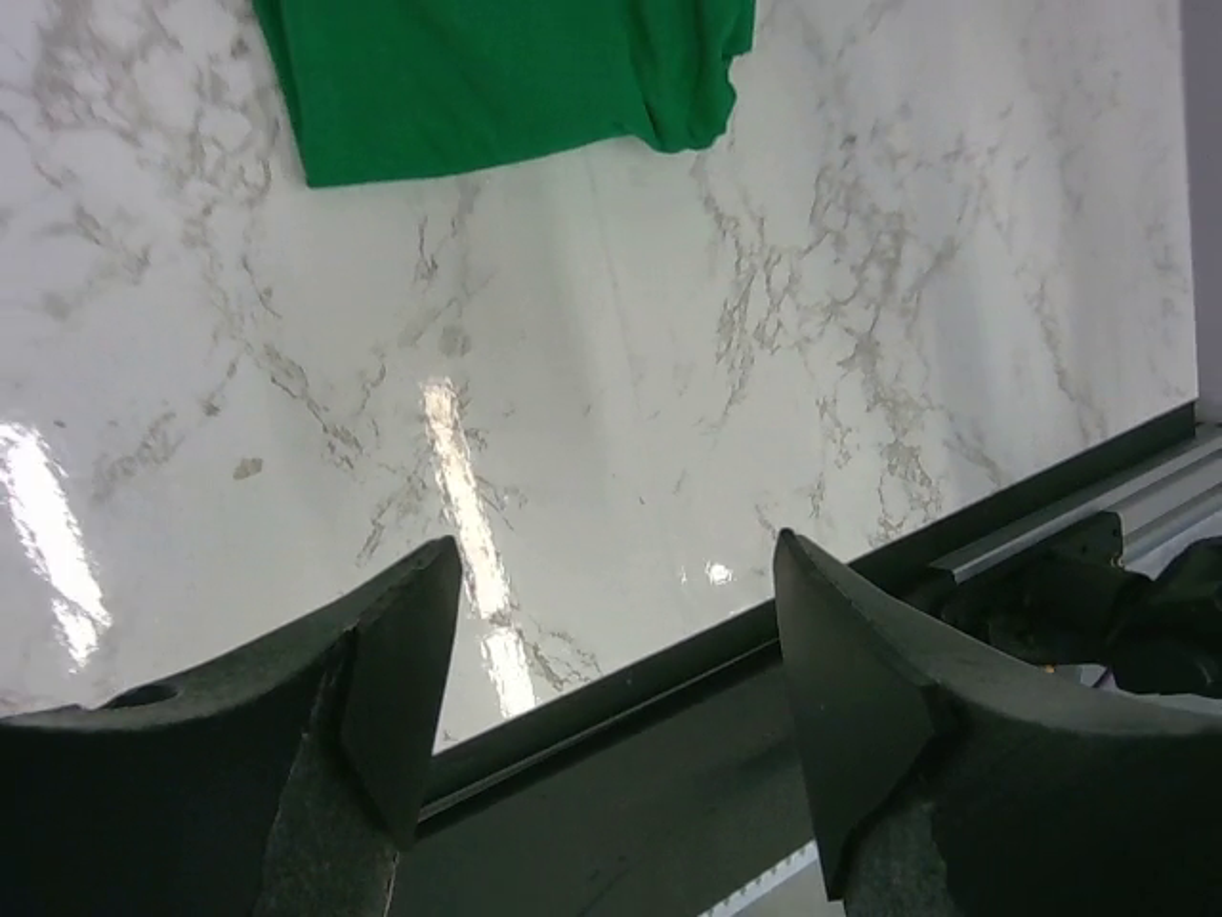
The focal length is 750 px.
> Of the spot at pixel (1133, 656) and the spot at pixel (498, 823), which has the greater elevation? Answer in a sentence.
The one that's higher is the spot at pixel (1133, 656).
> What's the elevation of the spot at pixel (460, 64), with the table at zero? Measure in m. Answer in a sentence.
Measured up from the table, the spot at pixel (460, 64) is at 0.025m.
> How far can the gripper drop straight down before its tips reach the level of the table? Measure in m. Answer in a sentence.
The fingertips are 0.177m off the table.
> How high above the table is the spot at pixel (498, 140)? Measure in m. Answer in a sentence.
Relative to the table, the height of the spot at pixel (498, 140) is 0.017m.
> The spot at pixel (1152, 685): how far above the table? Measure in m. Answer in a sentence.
Measured up from the table, the spot at pixel (1152, 685) is at 0.098m.
